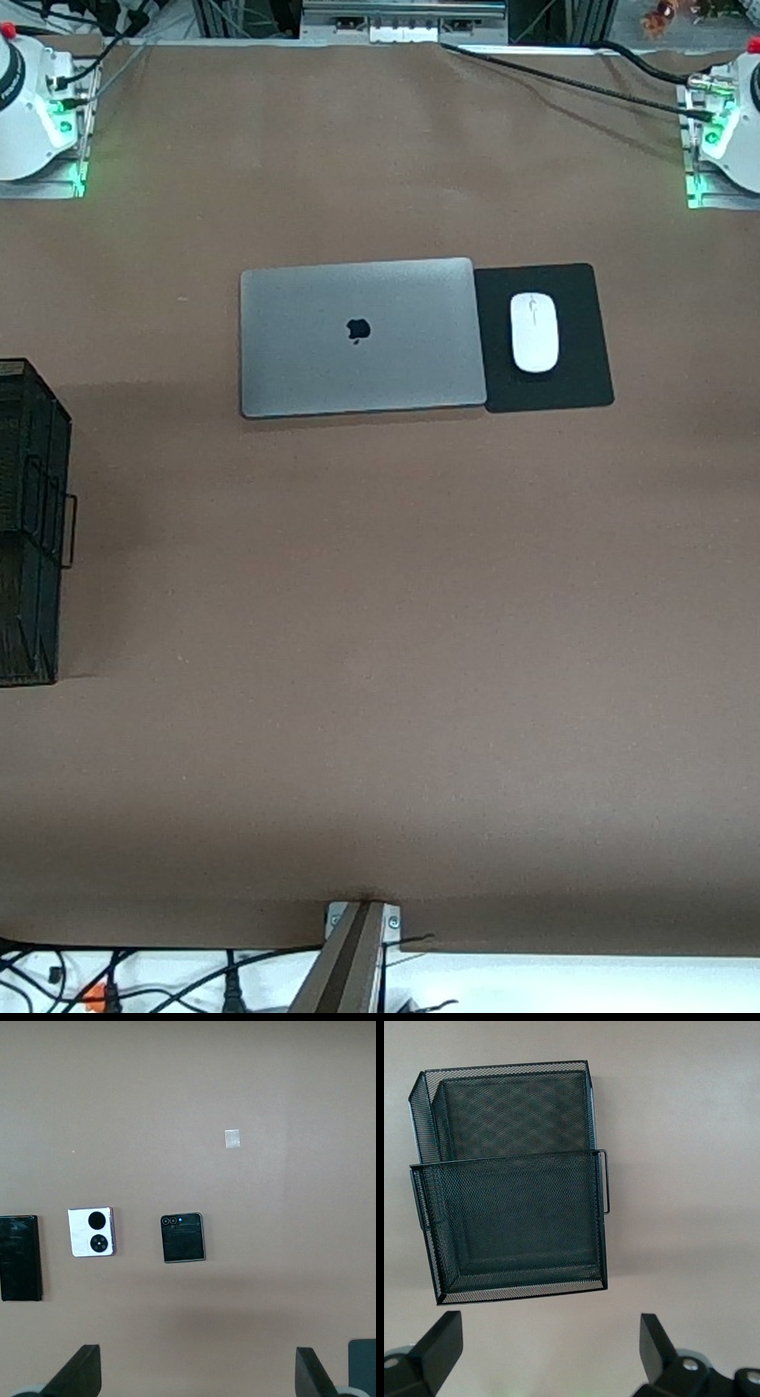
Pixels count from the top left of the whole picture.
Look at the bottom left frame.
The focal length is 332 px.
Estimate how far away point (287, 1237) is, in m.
0.572
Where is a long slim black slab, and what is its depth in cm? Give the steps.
Location: (19, 1258)
Opposite edges: (17, 1216), (22, 1300)
Span in the image = √((22 - 17)² + (1300 - 1216)²) = 84 px
True span ≈ 15.6 cm
Depth = focal length × true span / span in the image = 332 × 15.6 / 84 = 61.7 cm
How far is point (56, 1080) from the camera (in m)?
0.571
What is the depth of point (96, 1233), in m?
0.575
